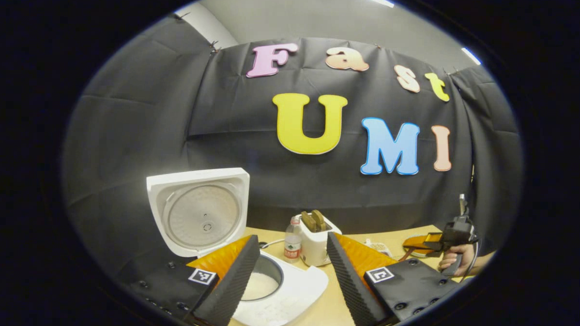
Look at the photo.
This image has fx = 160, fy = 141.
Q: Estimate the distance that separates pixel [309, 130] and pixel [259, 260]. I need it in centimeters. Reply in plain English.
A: The vector from pixel [309, 130] to pixel [259, 260] has a length of 67.0 centimeters.
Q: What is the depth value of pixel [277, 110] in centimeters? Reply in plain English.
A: The scene depth at pixel [277, 110] is 73.8 centimeters.
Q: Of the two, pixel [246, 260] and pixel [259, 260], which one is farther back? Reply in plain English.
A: Looking at pixel [246, 260] and pixel [259, 260], the one further back is pixel [259, 260].
